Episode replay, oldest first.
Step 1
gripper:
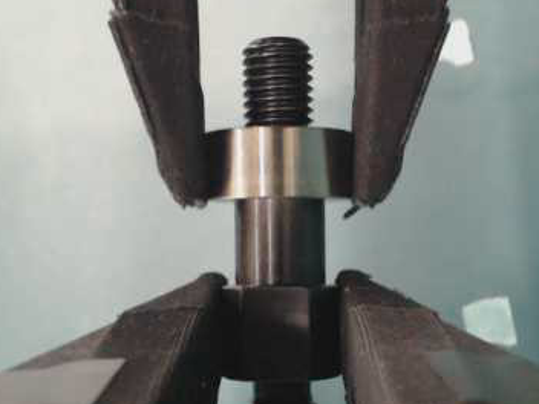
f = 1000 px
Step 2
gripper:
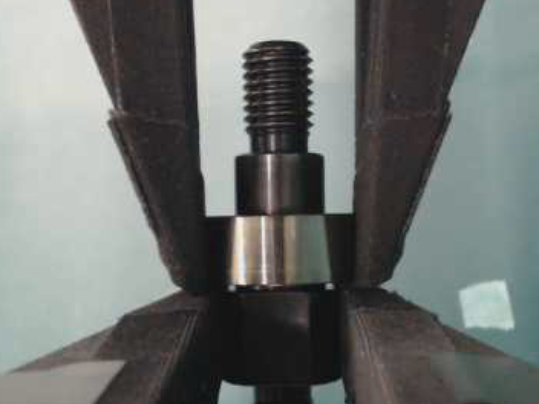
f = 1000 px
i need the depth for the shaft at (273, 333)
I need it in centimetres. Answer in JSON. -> {"value_cm": 14.9}
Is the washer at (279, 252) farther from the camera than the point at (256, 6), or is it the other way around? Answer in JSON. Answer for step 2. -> {"value": "point at (256, 6)"}
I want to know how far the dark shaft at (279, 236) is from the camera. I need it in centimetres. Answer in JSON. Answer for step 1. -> {"value_cm": 15.9}
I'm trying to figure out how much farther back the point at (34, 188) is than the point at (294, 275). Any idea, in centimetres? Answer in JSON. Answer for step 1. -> {"value_cm": 10.0}
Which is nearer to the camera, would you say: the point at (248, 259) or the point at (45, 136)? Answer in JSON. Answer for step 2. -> {"value": "point at (248, 259)"}
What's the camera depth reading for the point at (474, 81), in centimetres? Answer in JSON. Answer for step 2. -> {"value_cm": 22.3}
